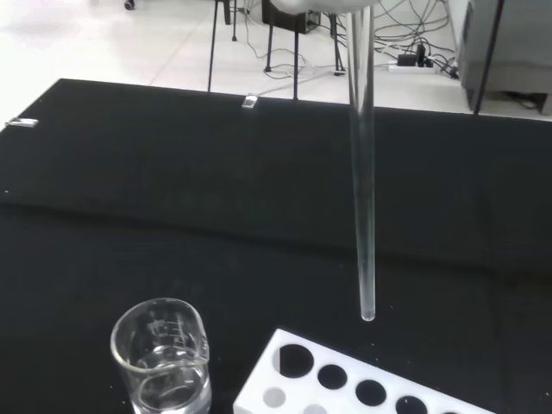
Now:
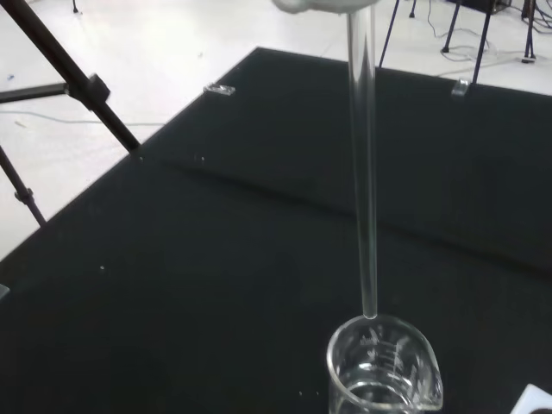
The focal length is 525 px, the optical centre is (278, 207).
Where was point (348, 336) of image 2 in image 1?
[132, 324]
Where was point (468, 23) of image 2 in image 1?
[285, 43]
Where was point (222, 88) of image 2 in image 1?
[25, 121]
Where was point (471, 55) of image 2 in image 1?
[290, 72]
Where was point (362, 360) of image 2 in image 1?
[153, 343]
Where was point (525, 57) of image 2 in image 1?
[336, 70]
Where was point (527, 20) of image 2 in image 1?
[333, 36]
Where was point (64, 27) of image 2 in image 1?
out of view
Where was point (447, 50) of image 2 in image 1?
[269, 69]
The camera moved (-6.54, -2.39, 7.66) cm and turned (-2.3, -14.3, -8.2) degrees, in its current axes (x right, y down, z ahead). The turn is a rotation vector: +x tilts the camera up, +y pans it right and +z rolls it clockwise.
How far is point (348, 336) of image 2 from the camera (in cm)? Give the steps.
Match in image 1: (132, 324)
Lens distortion: small
With the camera's turn undone = (132, 324) rotated by (2.3, 14.3, 8.2) degrees = (254, 286)
Shift in x = 254 - 348 = -94 px
Pixels from centre = 254 - 278 = -24 px
Depth = (focal length * move right - pixels from centre * move ahead) / shift = (525 * (-6.54) - (-24) * 7.66) / (-94) = (-3433.5 - (-183.84)) / (-94) = -3249.66 / (-94) = 34.6 cm
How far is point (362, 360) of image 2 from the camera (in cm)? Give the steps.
Match in image 1: (153, 343)
Lens distortion: small
With the camera's turn undone = (153, 343) rotated by (2.3, 14.3, 8.2) degrees = (271, 308)
Shift in x = 271 - 362 = -91 px
Pixels from centre = 271 - 278 = -7 px
Depth = (focal length * move right - pixels from centre * move ahead) / shift = (525 * (-6.54) - (-7) * 7.66) / (-91) = (-3433.5 - (-53.62)) / (-91) = -3379.88 / (-91) = 37.1 cm
